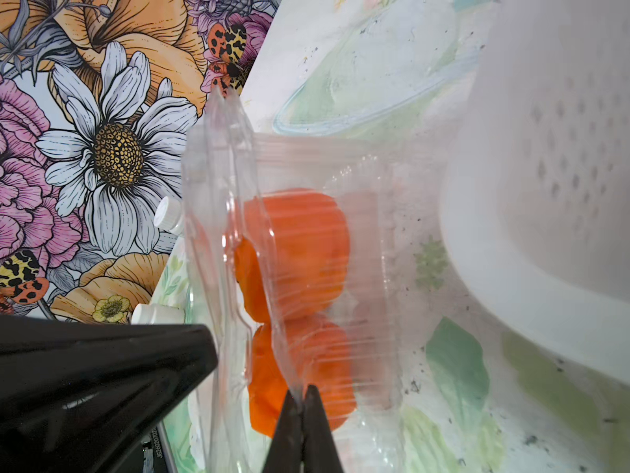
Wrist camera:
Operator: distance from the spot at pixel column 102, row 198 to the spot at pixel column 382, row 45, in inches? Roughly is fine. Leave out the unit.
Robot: 20
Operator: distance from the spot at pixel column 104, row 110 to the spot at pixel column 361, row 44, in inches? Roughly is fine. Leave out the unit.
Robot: 17
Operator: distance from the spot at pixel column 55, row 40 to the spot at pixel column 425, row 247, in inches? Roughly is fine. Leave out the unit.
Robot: 22
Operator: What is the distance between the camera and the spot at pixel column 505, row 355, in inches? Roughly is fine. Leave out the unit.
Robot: 6
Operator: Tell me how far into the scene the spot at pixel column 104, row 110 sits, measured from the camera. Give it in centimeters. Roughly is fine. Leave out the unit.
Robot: 43
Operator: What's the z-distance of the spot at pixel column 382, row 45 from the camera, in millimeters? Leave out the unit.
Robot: 279
